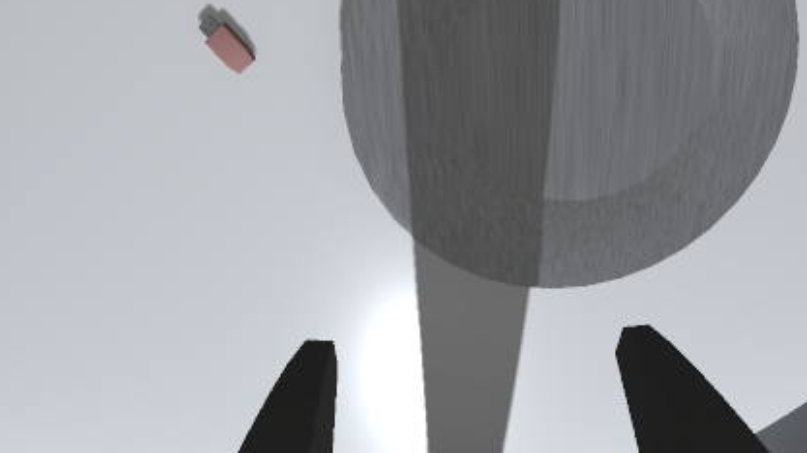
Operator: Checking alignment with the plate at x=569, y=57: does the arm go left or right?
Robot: Right
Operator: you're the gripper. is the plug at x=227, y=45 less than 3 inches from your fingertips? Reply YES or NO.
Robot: NO
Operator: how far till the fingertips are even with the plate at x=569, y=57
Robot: 126 millimetres
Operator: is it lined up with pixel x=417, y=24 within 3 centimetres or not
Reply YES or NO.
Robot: NO
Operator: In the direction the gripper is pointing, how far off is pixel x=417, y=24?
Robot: 118 millimetres
